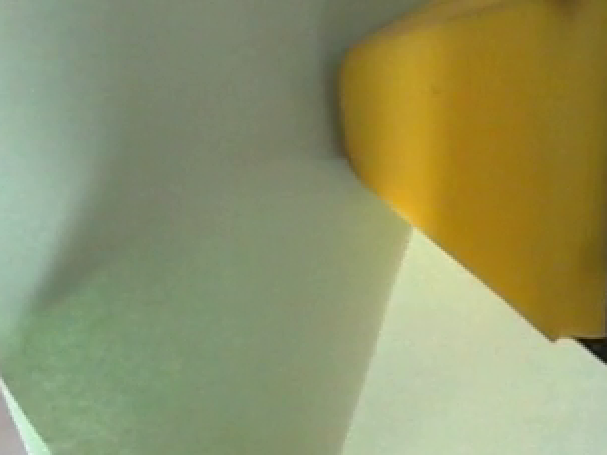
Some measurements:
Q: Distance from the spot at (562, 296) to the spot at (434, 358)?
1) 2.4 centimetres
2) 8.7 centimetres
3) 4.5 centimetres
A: 3)
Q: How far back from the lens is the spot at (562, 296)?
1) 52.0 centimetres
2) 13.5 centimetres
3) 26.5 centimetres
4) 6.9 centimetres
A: 4)
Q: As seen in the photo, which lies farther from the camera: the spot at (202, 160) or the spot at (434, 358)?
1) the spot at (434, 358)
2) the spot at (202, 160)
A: 1)
